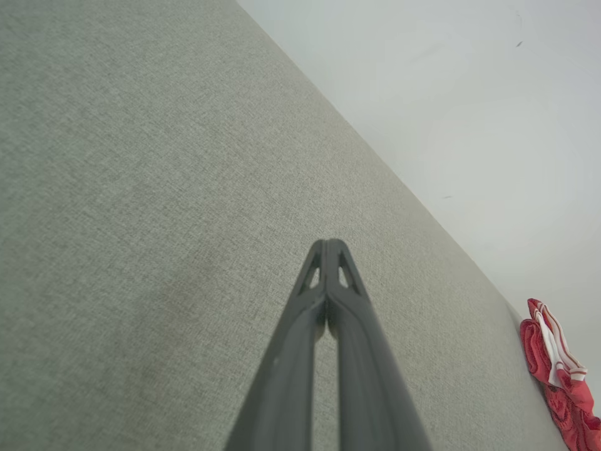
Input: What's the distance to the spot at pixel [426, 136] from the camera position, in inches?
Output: around 21.3 inches
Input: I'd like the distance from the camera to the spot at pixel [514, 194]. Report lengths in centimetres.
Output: around 57.1 centimetres
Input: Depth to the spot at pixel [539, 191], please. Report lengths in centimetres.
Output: around 55.4 centimetres
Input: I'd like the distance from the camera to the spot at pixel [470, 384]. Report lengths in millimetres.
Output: around 273 millimetres
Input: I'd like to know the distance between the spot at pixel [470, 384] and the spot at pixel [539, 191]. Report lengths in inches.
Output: around 18.6 inches
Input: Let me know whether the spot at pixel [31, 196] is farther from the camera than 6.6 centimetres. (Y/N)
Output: Y
